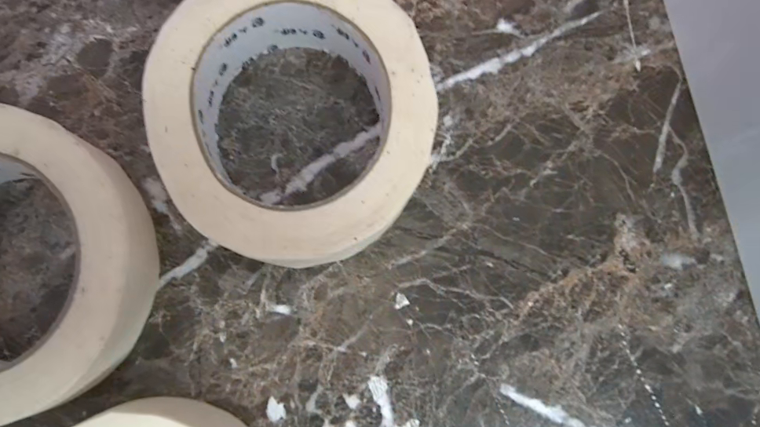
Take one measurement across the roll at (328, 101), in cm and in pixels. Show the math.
True size ≈ 11.3 cm
Edges: (149, 144), (431, 77)
Size in pixels = √((431 - 149)² + (144 - 77)²) = 290 px
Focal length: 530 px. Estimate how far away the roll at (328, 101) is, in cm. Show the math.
Distance from the camera = focal length × true size / size in pixels = 530 × 11.3 / 290 = 20.7 cm
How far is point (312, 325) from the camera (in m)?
0.235
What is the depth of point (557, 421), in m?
0.236
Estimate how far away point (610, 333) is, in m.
0.242
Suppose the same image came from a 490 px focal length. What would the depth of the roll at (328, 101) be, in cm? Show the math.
Distance from the camera = focal length × true size / size in pixels = 490 × 11.3 / 290 = 19.1 cm
